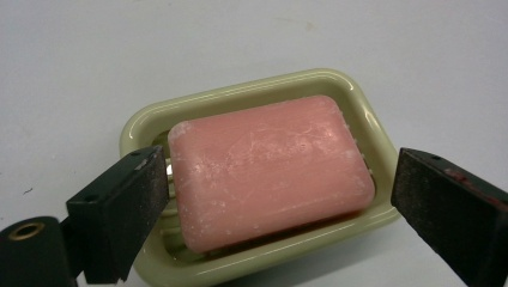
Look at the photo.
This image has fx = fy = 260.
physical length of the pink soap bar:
2.9in
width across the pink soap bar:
2.0in
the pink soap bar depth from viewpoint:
4.0in
